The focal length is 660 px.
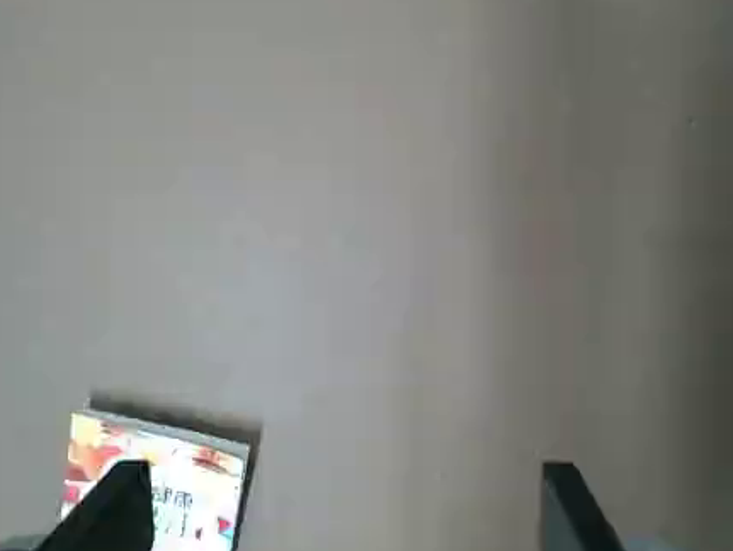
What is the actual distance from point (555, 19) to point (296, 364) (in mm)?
400

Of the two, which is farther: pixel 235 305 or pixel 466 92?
pixel 235 305

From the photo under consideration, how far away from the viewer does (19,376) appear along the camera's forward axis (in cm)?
66.0

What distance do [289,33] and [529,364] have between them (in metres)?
0.382

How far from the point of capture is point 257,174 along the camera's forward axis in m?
0.616

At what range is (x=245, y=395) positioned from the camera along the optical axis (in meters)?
0.652

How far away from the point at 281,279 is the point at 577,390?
0.303m

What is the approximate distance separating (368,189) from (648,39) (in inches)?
11.30

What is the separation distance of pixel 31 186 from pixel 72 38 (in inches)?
5.65

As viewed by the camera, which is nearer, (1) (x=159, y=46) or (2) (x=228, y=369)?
(1) (x=159, y=46)

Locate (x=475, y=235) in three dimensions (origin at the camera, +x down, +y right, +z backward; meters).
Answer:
(-0.038, 0.102, -0.615)

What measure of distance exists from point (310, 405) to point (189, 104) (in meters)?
0.308

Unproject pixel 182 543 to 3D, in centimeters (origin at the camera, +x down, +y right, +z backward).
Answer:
(26.4, -18.1, -65.9)

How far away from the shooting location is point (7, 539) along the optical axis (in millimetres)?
689

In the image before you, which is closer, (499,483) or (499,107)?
(499,107)

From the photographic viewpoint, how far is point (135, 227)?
63.0cm

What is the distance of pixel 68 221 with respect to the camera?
632mm

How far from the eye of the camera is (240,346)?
0.644 metres

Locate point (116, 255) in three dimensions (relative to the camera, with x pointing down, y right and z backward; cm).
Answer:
(-1.9, -23.8, -63.5)

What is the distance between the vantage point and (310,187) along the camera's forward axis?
61.6 cm

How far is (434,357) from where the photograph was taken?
63.5cm
